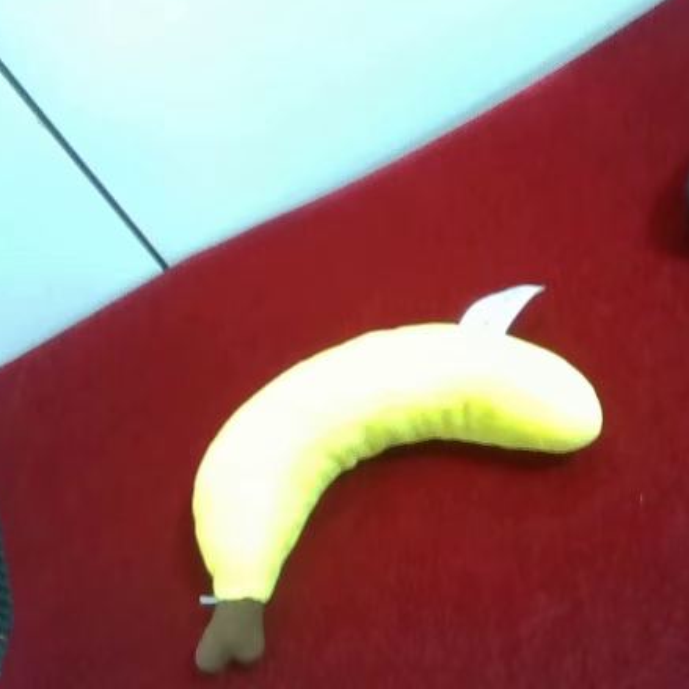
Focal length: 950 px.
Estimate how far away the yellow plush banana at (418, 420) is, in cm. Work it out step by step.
Actual size ≈ 15.4 cm
Endpoints: (202, 559), (535, 345)
Size in pixels = √((535 - 202)² + (559 - 345)²) = 396 px
Distance = focal length × actual size / size in pixels = 950 × 15.4 / 396 = 36.9 cm
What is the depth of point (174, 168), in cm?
48.6
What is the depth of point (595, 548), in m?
0.354
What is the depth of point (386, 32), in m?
0.488
